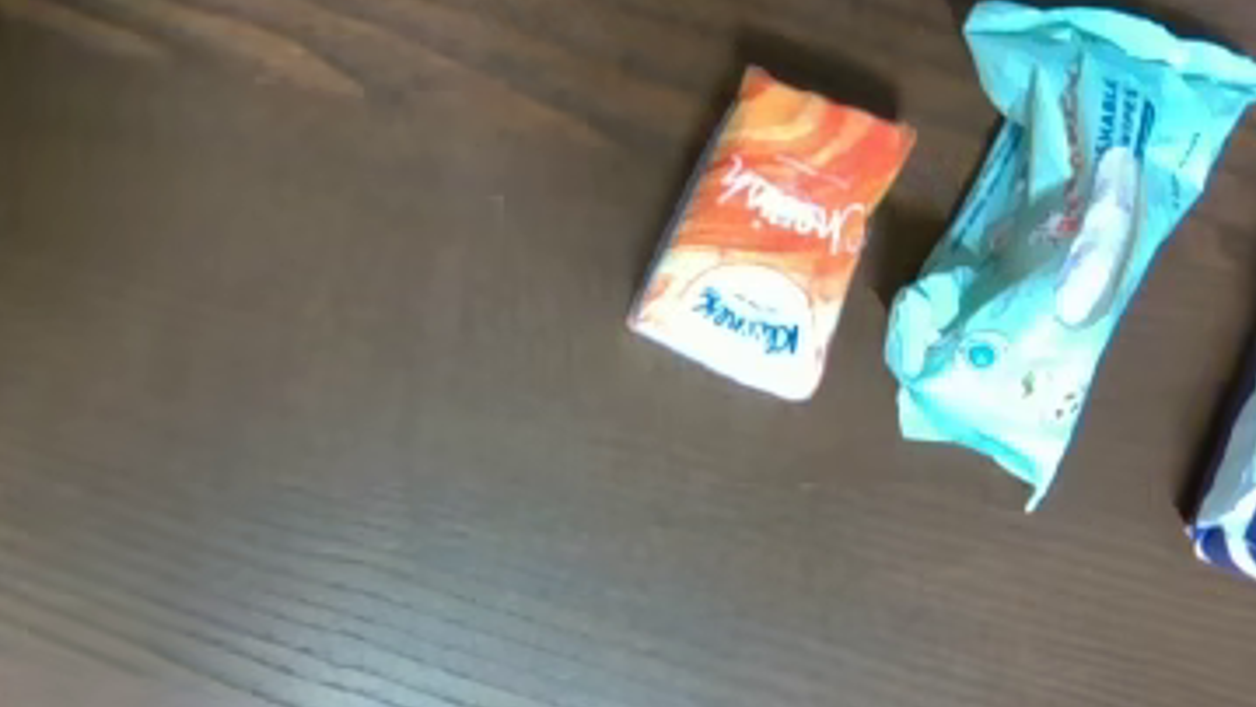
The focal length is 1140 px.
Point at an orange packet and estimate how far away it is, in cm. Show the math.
Pixel: (806, 159)
Opposite edges: (716, 369), (823, 99)
Size in the image = sqrt((823 - 716)^2 + (369 - 99)^2) = 290 px
True size: about 7.2 cm
Depth = focal length * true size / size in the image = 1140 * 7.2 / 290 = 28.3 cm
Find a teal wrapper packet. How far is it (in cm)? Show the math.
Pixel: (1117, 96)
Opposite edges: (906, 436), (1136, 20)
Size in the image = sqrt((1136 - 906)^2 + (436 - 20)^2) = 475 px
True size: about 11.7 cm
Depth = focal length * true size / size in the image = 1140 * 11.7 / 475 = 28.1 cm
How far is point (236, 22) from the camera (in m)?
0.332
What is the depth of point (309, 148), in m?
0.331
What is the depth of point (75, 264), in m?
0.338
